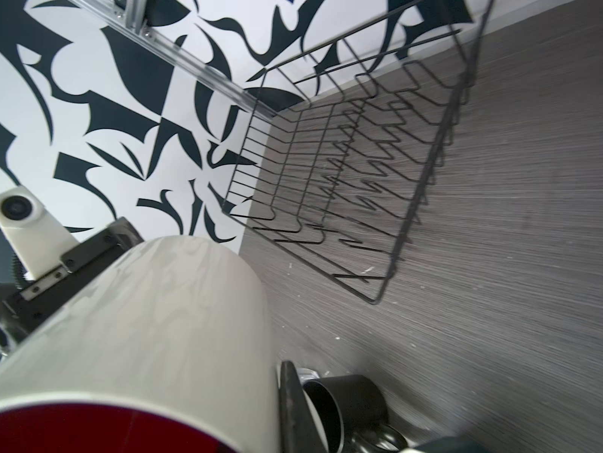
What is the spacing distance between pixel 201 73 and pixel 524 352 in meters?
0.78

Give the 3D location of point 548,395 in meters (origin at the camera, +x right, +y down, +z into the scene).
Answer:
(0.223, 0.144, 0.259)

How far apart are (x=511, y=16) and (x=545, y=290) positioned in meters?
0.33

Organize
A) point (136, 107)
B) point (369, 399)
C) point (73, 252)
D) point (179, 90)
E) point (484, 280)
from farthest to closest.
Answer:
point (179, 90) → point (136, 107) → point (369, 399) → point (484, 280) → point (73, 252)

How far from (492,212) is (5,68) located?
84.4cm

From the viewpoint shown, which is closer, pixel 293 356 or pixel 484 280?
pixel 484 280

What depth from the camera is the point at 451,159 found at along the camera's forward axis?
1.221 ft

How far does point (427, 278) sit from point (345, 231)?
0.15m

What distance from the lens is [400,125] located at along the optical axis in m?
0.44

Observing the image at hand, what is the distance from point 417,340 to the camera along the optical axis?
1.135 ft

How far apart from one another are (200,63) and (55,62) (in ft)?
1.00

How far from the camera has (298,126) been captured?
680 millimetres

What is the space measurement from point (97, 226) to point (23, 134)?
21.5cm

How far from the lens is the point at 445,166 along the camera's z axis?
0.37 m

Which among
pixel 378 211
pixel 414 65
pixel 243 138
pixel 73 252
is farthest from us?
pixel 243 138

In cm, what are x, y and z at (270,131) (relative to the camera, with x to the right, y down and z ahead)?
(-10.5, -28.1, 79.9)

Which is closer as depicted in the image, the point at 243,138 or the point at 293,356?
the point at 293,356

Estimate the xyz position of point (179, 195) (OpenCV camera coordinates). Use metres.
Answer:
(-0.338, -0.080, 0.662)

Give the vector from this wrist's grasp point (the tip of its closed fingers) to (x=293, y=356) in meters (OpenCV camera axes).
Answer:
(-0.012, 0.182, 0.394)

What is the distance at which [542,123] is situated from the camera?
314 mm

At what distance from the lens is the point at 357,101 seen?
0.54 metres

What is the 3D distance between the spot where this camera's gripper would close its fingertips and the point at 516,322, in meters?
0.30

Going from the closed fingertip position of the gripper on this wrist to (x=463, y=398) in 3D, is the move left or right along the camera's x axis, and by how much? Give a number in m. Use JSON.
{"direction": "right", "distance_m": 0.182}

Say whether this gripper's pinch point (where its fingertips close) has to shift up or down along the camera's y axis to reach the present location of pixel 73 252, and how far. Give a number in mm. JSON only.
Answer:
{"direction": "up", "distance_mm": 28}

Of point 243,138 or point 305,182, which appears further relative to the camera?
point 243,138

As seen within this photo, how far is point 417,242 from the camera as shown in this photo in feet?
1.23

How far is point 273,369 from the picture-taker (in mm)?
79
